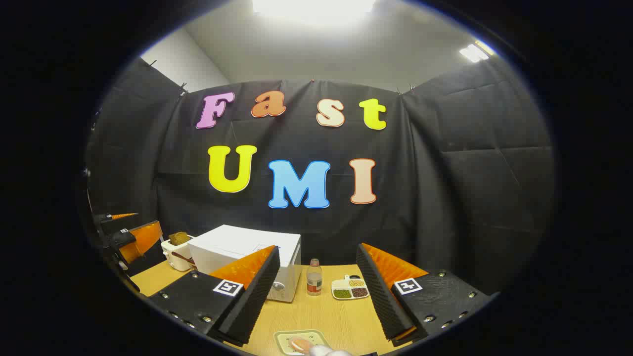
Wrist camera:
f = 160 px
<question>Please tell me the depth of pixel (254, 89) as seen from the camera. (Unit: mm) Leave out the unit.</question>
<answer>897</answer>
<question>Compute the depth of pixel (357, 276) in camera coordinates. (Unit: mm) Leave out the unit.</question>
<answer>599</answer>
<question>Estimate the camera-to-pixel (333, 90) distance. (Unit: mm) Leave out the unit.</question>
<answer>950</answer>
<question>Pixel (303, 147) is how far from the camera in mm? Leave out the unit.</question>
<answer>906</answer>
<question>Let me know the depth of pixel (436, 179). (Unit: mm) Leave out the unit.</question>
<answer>735</answer>
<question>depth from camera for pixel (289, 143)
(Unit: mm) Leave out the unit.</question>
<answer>898</answer>
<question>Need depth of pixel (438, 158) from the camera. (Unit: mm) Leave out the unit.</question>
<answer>721</answer>
